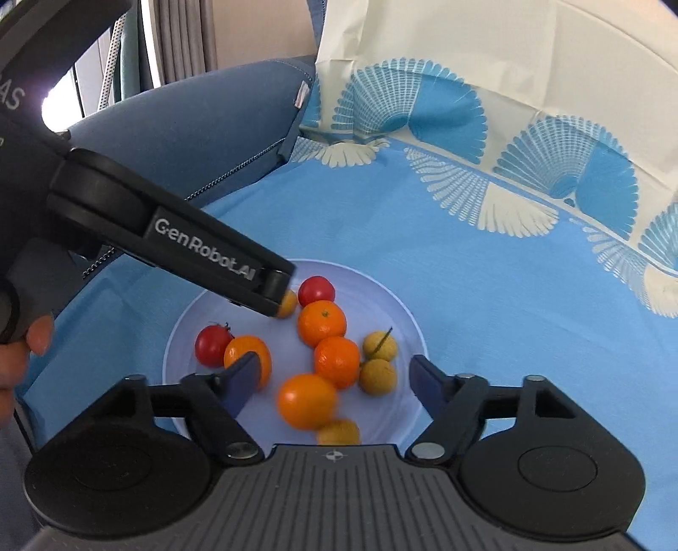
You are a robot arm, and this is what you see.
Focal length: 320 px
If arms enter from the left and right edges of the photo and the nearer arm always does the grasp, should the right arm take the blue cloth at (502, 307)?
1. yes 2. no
1. yes
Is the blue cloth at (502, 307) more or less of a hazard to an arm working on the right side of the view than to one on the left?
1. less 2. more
2. more
